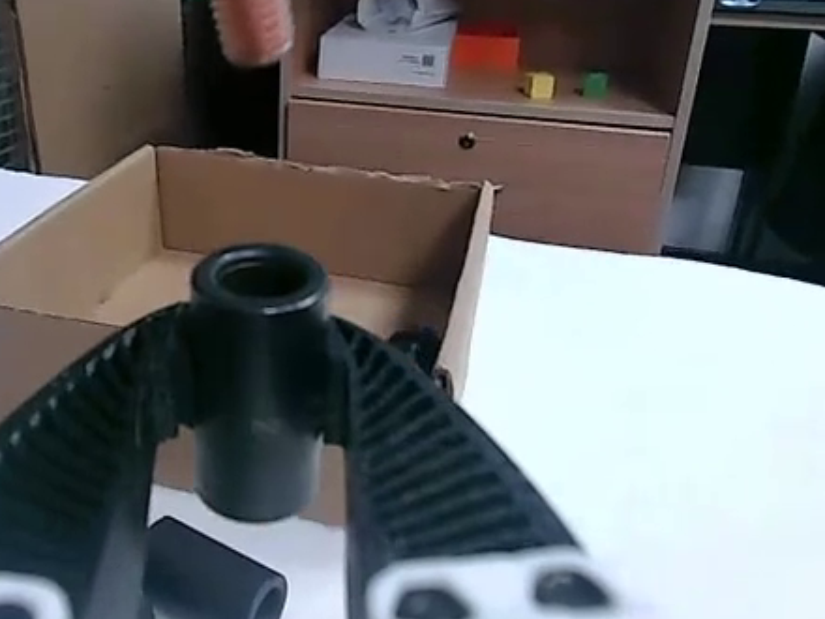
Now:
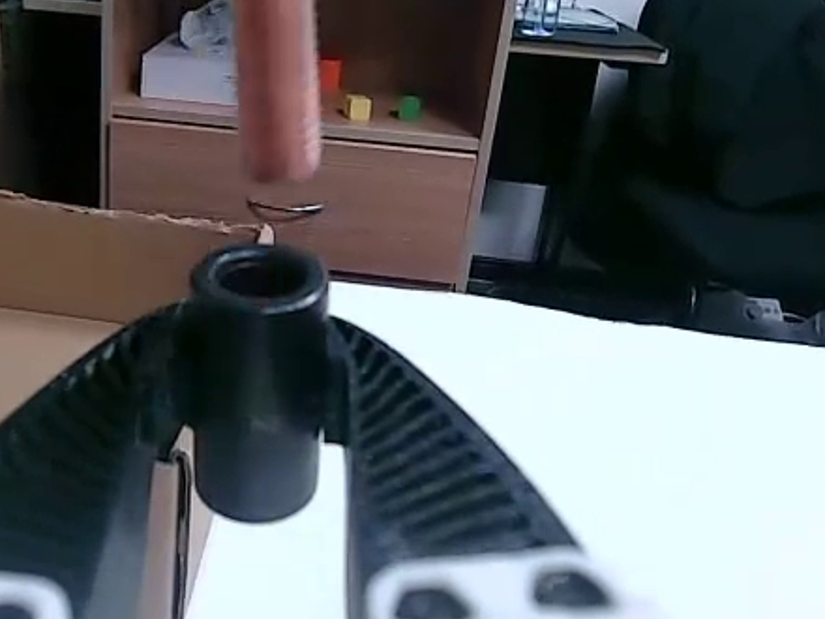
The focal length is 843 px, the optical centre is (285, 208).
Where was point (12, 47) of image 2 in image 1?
[191, 34]
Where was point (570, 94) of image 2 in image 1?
[779, 71]
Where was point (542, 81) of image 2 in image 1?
[748, 57]
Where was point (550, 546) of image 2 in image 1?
on the gripper
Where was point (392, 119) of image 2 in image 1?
[577, 96]
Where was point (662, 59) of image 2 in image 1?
out of view
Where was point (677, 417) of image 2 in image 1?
out of view
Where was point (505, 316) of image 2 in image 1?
[735, 284]
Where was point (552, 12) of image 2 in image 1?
out of view
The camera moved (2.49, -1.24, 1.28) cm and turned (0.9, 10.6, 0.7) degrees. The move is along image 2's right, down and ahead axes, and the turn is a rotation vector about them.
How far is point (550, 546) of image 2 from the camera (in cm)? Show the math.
Match in image 1: it moves with the camera, so can't triangulate
Depth by eye ≈ 8.2 cm
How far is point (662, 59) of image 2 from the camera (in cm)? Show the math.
Match in image 1: out of view, so can't triangulate
Depth by eye ≈ 145.1 cm
